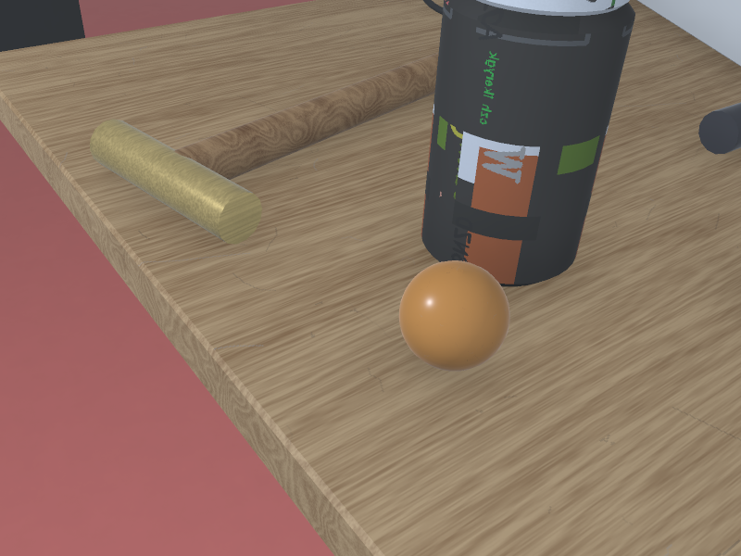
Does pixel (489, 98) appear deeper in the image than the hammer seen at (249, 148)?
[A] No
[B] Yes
[A] No
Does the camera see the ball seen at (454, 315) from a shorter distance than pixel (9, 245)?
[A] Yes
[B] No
[A] Yes
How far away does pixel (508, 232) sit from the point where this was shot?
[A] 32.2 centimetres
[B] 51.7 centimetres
[A] 32.2 centimetres
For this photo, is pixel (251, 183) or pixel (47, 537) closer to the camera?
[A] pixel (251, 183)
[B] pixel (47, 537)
[A] pixel (251, 183)
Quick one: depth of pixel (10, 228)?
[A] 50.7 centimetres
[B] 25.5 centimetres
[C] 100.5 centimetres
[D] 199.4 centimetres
[D] 199.4 centimetres
